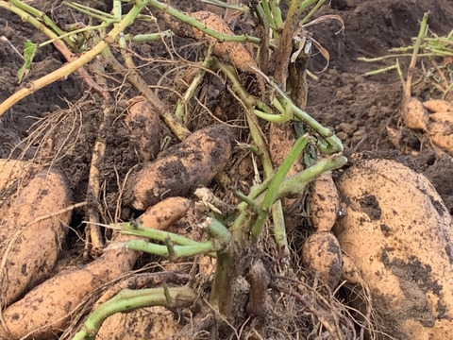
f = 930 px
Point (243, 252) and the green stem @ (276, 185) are 8.4 centimetres apart.
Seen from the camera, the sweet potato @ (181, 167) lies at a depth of 116.3 centimetres.
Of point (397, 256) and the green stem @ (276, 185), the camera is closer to the green stem @ (276, 185).
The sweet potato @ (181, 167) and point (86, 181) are 13.1 centimetres apart.
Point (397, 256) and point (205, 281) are 35.6 centimetres apart.
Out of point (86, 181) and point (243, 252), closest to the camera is point (243, 252).
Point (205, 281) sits 99.1 centimetres from the camera.
